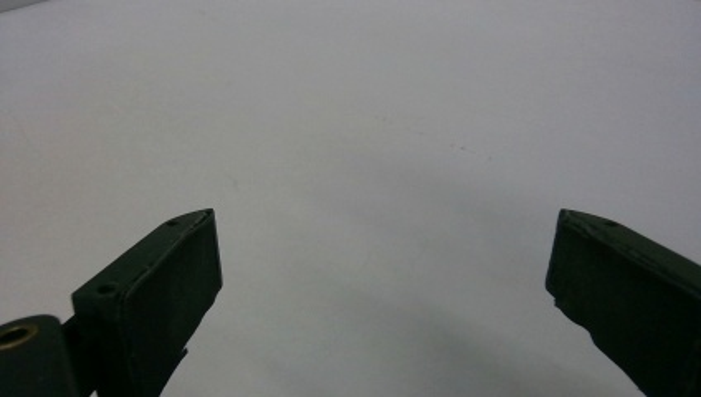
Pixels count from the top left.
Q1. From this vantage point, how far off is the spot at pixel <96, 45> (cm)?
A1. 27.5 cm or so.

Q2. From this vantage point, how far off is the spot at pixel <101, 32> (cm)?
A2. 28.8 cm or so.

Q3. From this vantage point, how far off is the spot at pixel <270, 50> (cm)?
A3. 25.6 cm or so.

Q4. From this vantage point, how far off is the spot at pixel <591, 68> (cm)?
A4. 22.4 cm or so.

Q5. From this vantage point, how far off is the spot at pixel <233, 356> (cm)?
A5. 12.9 cm or so.

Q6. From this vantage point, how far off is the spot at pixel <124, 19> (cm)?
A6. 30.1 cm or so.

